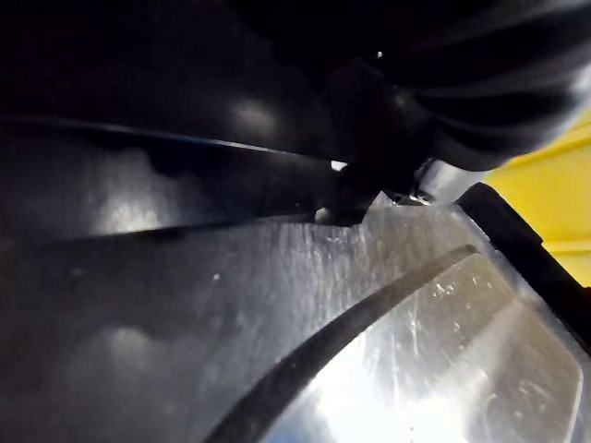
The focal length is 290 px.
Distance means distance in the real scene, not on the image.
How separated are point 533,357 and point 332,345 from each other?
0.365 feet

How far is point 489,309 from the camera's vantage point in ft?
0.42

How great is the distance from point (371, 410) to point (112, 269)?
0.226 feet

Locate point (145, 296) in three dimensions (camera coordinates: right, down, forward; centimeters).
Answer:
(-2.9, 1.0, 5.3)

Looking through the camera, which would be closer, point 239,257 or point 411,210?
point 239,257

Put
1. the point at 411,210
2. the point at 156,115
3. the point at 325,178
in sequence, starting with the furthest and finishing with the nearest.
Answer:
the point at 411,210, the point at 325,178, the point at 156,115

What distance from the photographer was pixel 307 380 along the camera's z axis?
0.224 feet

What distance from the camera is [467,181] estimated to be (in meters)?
0.07

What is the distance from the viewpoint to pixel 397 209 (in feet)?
0.36

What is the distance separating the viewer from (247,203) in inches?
2.86

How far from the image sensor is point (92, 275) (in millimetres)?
50

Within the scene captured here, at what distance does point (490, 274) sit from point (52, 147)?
0.564 ft

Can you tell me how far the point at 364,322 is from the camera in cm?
8.3

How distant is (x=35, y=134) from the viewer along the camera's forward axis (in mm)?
50

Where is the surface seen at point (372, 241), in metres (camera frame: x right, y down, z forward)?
(0.024, 0.001, 0.099)

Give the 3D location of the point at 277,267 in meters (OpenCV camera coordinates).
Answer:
(-0.006, 0.007, 0.073)

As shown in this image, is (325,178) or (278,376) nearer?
(278,376)

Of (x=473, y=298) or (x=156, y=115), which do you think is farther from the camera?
(x=473, y=298)

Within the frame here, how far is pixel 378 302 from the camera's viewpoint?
92mm

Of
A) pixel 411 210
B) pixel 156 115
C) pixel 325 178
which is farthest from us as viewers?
pixel 411 210

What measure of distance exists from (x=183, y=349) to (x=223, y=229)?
0.03 m

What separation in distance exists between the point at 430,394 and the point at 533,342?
3.06 inches

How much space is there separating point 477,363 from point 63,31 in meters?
0.15
